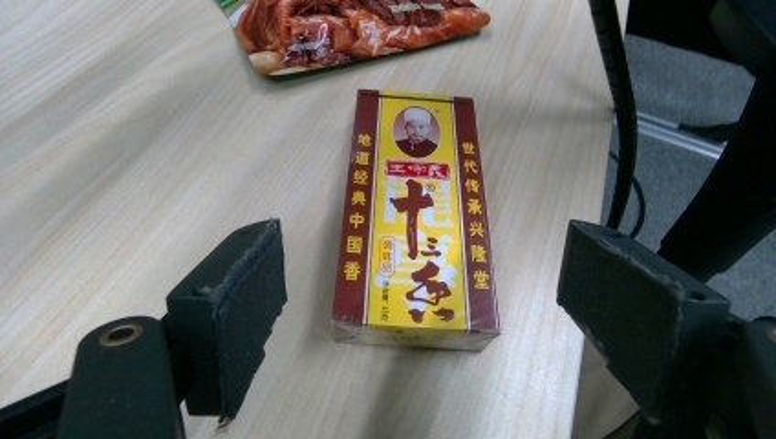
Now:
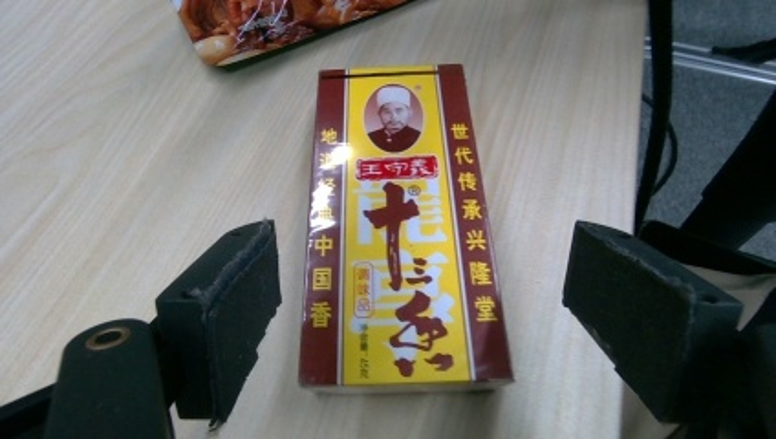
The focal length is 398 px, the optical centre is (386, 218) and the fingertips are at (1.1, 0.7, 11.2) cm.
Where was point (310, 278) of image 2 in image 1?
[344, 243]
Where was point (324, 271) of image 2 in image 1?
[357, 239]
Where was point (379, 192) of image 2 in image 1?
[403, 186]
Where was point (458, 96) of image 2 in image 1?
[468, 121]
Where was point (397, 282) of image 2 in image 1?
[414, 253]
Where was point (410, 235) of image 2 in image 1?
[426, 219]
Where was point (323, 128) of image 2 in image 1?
[359, 133]
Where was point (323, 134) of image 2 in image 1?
[359, 137]
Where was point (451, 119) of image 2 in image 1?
[462, 138]
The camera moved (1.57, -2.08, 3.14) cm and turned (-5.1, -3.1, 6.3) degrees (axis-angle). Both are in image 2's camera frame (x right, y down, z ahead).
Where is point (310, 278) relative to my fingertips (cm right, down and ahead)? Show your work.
In image 1: (344, 243)
Lens distortion: small
Without the rotation = (344, 243) rotated by (5.1, 3.1, -6.3) degrees = (367, 211)
Disparity in y = 211 - 278 = -67 px
Pixels from centre = 211 - 218 = -7 px
Depth = (focal length * move down - pixels from centre * move ahead) / disparity = (398 * (-2.08) - (-7) * 3.14) / (-67) = (-827.84 - (-21.98)) / (-67) = -805.86 / (-67) = 12.0 cm
Right of the camera = (x - centre x) * depth / focal length = (310 - 386) * 12.0 / 398 = -2.3 cm
Down from the camera = (y - centre y) * depth / focal length = (278 - 218) * 12.0 / 398 = 1.8 cm
Offset = (right, down, depth) - fingertips = (-2.3, 1.8, 12.0) - (1.1, 0.7, 11.2) = (-3.4, 1.1, 0.8) cm
Between the fingers? maybe
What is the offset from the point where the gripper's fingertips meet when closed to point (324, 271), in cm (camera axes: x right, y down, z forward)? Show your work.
In image 1: (357, 239)
Lens distortion: small
Without the rotation = (357, 239) rotated by (5.1, 3.1, -6.3) degrees = (379, 205)
Disparity in y = 205 - 271 = -66 px
Pixels from centre = 205 - 218 = -13 px
Depth = (focal length * move down - pixels from centre * move ahead) / disparity = (398 * (-2.08) - (-13) * 3.14) / (-66) = (-827.84 - (-40.82)) / (-66) = -787.02 / (-66) = 11.9 cm
Right of the camera = (x - centre x) * depth / focal length = (324 - 386) * 11.9 / 398 = -1.9 cm
Down from the camera = (y - centre y) * depth / focal length = (271 - 218) * 11.9 / 398 = 1.6 cm
Offset = (right, down, depth) - fingertips = (-1.9, 1.6, 11.9) - (1.1, 0.7, 11.2) = (-3.0, 0.9, 0.7) cm
Between the fingers? maybe
